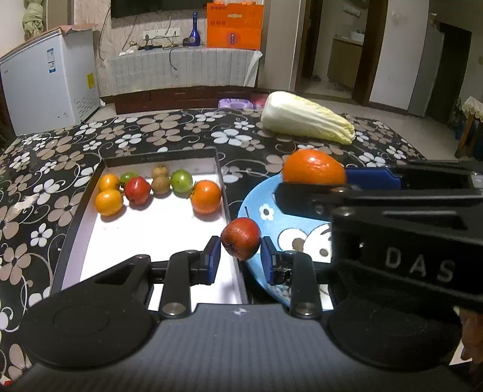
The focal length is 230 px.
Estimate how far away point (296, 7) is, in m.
1.544
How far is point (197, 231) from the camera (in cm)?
25.2
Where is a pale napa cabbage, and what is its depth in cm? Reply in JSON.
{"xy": [287, 113], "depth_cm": 41.4}
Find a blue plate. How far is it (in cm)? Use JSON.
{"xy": [307, 236], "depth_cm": 25.3}
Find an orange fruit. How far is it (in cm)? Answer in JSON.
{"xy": [205, 196], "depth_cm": 25.3}
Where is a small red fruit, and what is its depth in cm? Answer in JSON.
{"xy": [240, 237], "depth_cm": 14.8}
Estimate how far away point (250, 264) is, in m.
0.193
